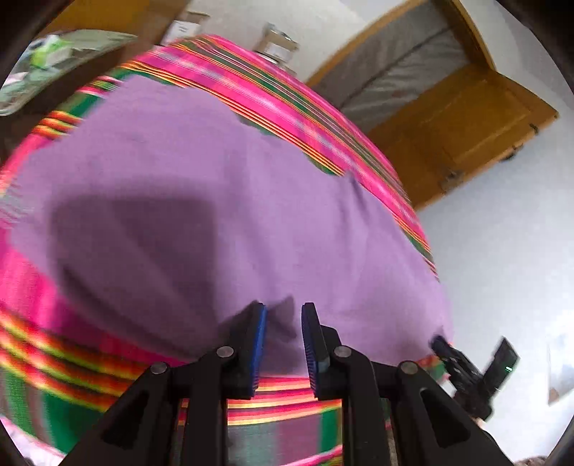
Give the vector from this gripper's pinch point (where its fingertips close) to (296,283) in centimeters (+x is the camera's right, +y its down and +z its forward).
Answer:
(0.9, -1.3, 1.7)

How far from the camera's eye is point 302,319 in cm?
11.3

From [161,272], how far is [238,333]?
47 mm

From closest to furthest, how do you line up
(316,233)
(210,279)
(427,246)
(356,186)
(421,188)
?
(210,279)
(316,233)
(356,186)
(427,246)
(421,188)

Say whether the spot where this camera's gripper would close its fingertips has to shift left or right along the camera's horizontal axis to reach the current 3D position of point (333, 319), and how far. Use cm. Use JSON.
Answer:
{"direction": "right", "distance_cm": 3.8}

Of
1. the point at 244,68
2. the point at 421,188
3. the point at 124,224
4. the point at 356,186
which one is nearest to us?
the point at 124,224

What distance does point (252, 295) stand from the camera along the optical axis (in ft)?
0.40

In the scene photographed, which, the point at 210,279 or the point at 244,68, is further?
the point at 244,68

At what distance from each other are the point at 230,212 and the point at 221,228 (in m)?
0.01

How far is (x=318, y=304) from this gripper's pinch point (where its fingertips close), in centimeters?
3.4

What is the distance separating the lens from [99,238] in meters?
0.07

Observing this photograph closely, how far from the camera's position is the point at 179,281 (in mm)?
100

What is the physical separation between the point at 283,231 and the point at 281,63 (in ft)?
4.08

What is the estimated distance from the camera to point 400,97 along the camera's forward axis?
136.2 cm

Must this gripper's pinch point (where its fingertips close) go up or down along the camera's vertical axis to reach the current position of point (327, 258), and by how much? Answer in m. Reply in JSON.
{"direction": "up", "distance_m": 0.029}

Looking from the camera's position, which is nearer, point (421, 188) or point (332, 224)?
point (332, 224)

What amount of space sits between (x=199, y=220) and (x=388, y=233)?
245mm

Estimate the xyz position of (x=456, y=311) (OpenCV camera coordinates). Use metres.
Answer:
(1.005, 0.352, 0.962)

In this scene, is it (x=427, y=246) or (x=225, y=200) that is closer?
(x=225, y=200)

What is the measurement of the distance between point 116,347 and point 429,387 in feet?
0.43

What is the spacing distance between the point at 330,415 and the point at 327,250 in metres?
0.13

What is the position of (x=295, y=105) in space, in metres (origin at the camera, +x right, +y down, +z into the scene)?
(0.020, -0.271, 0.346)

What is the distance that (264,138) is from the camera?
0.539 feet

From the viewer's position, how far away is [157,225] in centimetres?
9.5

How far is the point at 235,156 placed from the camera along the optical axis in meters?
0.13

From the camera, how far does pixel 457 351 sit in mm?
261

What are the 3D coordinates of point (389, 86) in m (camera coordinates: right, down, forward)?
(0.879, -1.372, 1.295)
